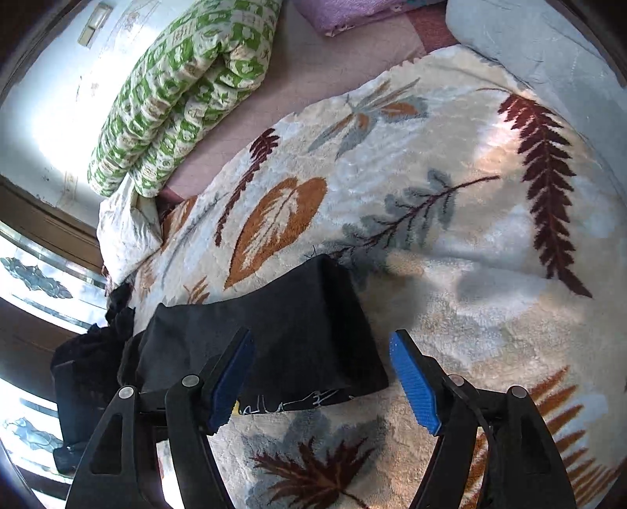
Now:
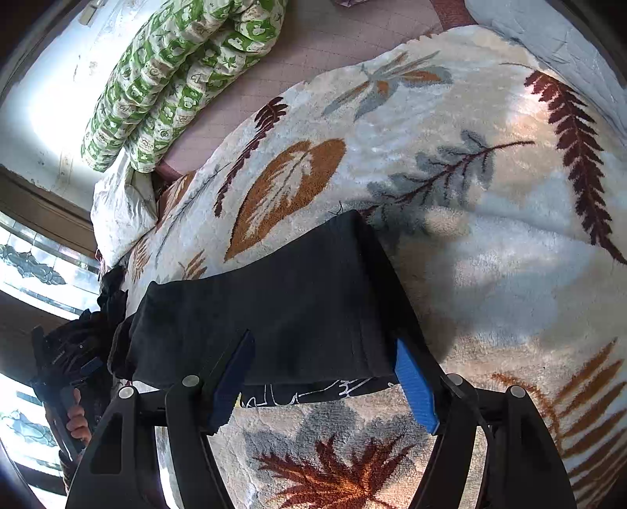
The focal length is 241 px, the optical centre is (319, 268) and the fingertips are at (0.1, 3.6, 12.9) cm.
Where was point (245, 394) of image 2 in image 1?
[242, 403]
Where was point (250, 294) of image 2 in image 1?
[246, 321]
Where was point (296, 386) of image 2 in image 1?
[282, 396]
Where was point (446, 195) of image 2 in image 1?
[408, 237]
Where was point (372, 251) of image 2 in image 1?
[341, 288]
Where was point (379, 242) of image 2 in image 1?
[349, 279]
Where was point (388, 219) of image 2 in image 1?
[356, 261]
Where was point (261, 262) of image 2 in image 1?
[255, 293]
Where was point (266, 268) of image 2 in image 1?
[259, 298]
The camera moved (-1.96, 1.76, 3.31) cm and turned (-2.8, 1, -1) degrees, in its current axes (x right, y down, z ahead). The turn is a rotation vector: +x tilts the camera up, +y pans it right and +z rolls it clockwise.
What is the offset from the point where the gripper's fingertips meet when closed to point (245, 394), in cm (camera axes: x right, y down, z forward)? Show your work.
Match in image 1: (242, 403)
Lens distortion: too large to triangulate
Estimated depth ~ 16.1 cm
Right of the camera ~ -5.7 cm
Down from the camera ~ 9.7 cm
From the fingertips = (right, down, depth) - fingertips = (-5.7, 9.7, 16.1) - (0.1, 3.6, 12.9) = (-5.8, 6.1, 3.2) cm
Between the fingers? no
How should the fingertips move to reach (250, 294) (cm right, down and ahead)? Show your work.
Match in image 1: (246, 321)
Lens distortion: too large to triangulate
Estimated depth ~ 19.3 cm
Right of the camera ~ -5.7 cm
Down from the camera ~ 2.2 cm
From the fingertips = (right, down, depth) - fingertips = (-5.7, 2.2, 19.3) - (0.1, 3.6, 12.9) = (-5.8, -1.4, 6.4) cm
Between the fingers? no
